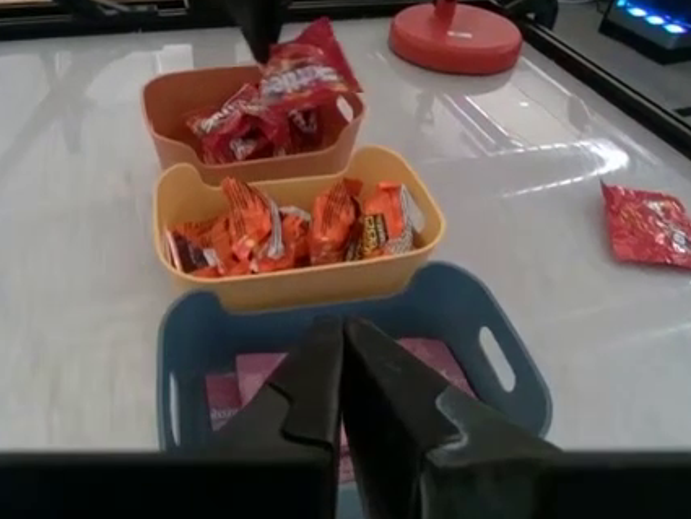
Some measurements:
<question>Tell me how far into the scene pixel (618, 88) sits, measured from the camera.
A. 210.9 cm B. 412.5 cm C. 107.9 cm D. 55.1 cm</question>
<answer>D</answer>
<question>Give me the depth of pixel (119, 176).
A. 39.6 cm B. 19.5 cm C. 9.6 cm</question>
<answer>A</answer>
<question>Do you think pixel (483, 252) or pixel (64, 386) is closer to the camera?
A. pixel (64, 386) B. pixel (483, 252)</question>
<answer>A</answer>
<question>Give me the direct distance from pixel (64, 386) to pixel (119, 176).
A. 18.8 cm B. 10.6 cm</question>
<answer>A</answer>
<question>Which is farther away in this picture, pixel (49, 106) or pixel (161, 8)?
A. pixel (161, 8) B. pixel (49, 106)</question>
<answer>A</answer>
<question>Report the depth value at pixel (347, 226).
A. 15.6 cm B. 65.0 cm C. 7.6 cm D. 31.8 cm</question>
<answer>D</answer>
